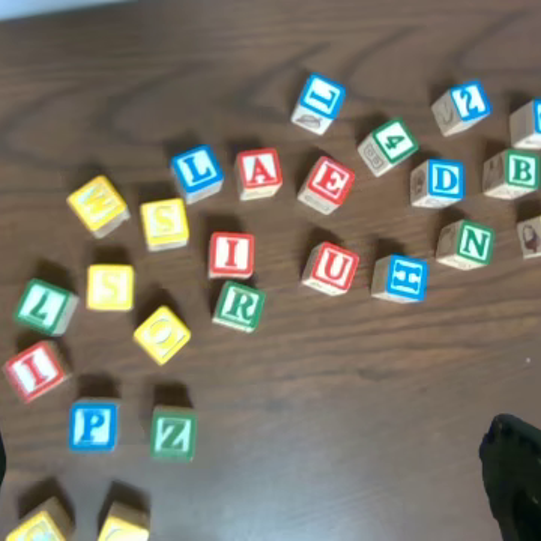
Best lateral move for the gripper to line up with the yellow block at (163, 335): left.
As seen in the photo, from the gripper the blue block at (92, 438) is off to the left.
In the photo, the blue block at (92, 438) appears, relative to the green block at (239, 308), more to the left.
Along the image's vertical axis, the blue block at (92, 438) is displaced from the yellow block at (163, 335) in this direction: down.
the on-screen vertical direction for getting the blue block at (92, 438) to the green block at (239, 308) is up
